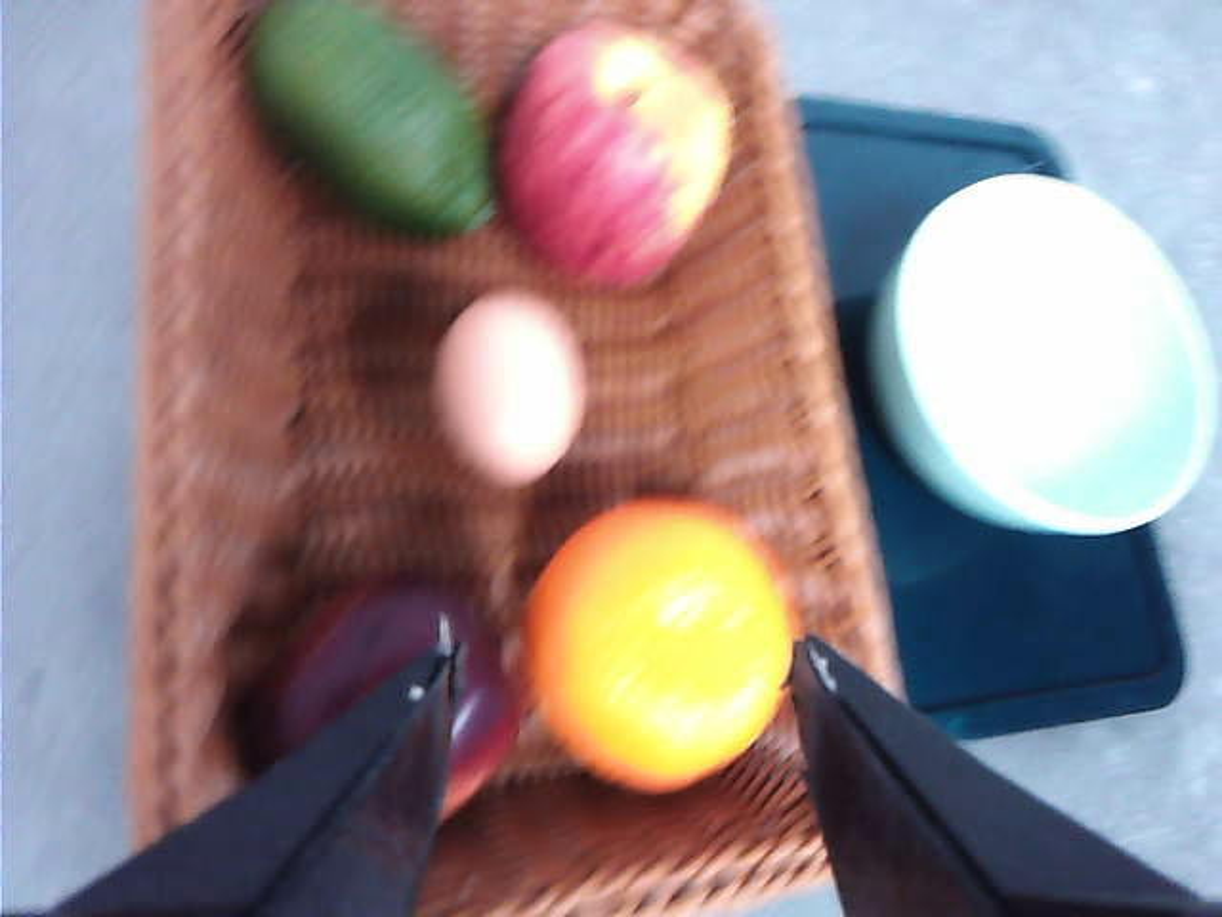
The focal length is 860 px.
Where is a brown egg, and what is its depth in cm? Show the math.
Position in the image: (510, 373)
Edge pixels: (452, 327), (569, 445)
Span in pixels = sqrt((569 - 452)^2 + (445 - 327)^2) = 166 px
Real span ≈ 5.2 cm
Distance = focal length * real span / span in pixels = 860 * 5.2 / 166 = 26.9 cm
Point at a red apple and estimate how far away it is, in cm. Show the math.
Position in the image: (613, 153)
Edge pixels: (555, 264), (666, 43)
Span in pixels = sqrt((666 - 555)^2 + (264 - 43)^2) = 247 px
Real span ≈ 8.0 cm
Distance = focal length * real span / span in pixels = 860 * 8.0 / 247 = 27.9 cm
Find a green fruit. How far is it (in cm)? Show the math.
Position in the image: (363, 100)
Edge pixels: (320, 172), (433, 55)
Span in pixels = sqrt((433 - 320)^2 + (172 - 55)^2) = 163 px
Real span ≈ 4.9 cm
Distance = focal length * real span / span in pixels = 860 * 4.9 / 163 = 25.9 cm
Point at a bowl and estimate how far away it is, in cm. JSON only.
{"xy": [1045, 377], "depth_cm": 37.3}
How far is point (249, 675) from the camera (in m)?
0.227
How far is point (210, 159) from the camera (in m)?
0.244
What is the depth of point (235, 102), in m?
0.266
